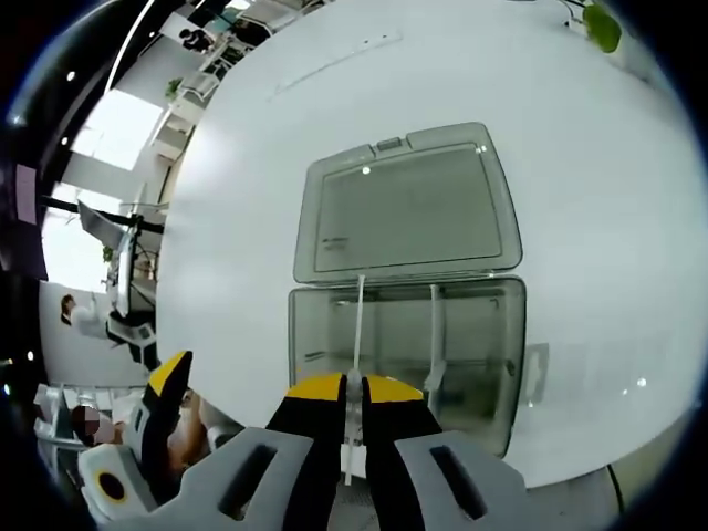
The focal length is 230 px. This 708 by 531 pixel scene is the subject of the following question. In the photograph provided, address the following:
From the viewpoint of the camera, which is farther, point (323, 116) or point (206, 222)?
point (206, 222)

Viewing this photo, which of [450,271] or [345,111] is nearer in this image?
[450,271]

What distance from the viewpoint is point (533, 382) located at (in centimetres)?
9.0

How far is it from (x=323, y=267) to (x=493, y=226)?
12.6cm

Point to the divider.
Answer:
(357, 326)

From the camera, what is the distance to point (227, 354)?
281mm

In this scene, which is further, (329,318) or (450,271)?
(329,318)

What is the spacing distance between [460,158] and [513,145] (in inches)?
2.59

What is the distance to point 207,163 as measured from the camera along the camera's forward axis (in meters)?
0.427

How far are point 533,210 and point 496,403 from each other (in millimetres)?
148

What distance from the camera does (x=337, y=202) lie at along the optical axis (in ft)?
0.619

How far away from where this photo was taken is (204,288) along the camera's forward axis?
13.12 inches

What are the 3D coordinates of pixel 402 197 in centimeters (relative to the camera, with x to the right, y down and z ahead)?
(3.5, -5.3, 16.3)

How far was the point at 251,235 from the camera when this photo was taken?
0.282 metres

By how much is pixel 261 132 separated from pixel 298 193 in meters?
0.188

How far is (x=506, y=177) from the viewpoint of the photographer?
149 millimetres

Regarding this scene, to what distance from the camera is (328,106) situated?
0.256m

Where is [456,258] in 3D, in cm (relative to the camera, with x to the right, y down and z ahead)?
(6.3, -0.7, 13.5)
